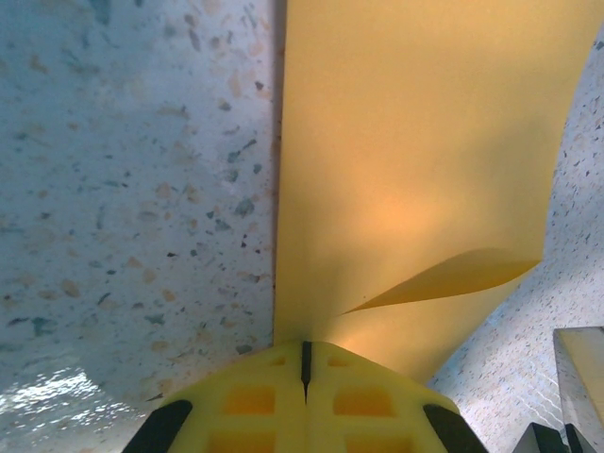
Operator: From where this photo was taken, how far away is the paper @ (406, 142) in centimetres? Roughly is fine. Say it as you would aloud.
Robot: Eight centimetres.
Operator: Is the spot at pixel (159, 332) nearer than 3 centimetres to the camera or not? (yes/no)
Robot: No.
Operator: Tell me how far into the scene the spot at pixel (189, 281) sits, measured from the camera. Answer in centimetres. Roughly is fine. Say it as you would aloud.
Robot: Seven centimetres.
Operator: Camera-to-spot at pixel (135, 302) range in centimetres? Roughly is fine. Say it as you would aloud.
Robot: Six centimetres.
